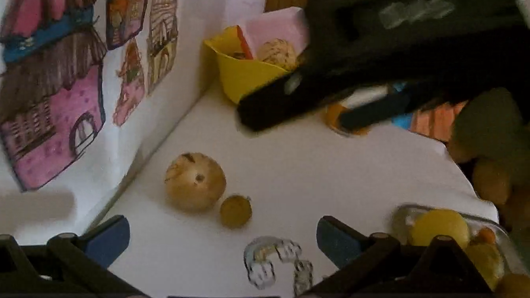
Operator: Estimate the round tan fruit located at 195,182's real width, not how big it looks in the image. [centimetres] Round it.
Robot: The true width of the round tan fruit located at 195,182 is 5 centimetres.
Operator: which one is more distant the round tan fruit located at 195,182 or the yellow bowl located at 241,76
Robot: Seen from the camera, of the round tan fruit located at 195,182 and the yellow bowl located at 241,76 the further one is the yellow bowl.
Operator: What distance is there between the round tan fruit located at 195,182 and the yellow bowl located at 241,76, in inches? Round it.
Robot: The 3D distance between the round tan fruit located at 195,182 and the yellow bowl located at 241,76 comes to 8 inches.
